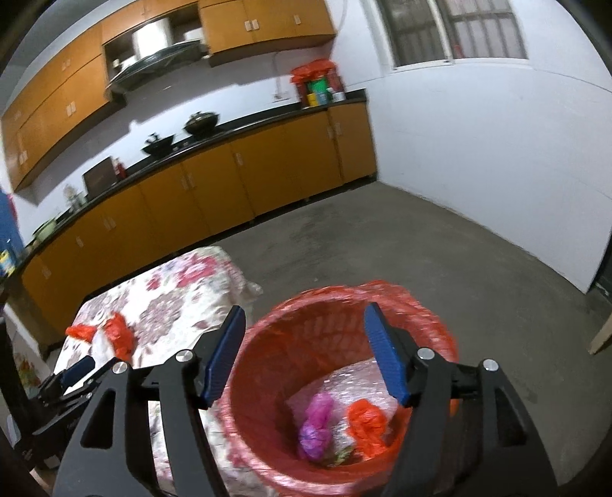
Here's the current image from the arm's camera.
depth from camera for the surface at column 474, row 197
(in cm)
114.9
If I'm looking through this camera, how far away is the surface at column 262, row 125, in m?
1.552
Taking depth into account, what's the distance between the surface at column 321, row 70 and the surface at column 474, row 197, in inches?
67.5
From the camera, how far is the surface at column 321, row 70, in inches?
68.3
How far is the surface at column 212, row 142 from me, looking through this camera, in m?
1.489
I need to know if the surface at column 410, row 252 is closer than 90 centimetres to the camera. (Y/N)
N
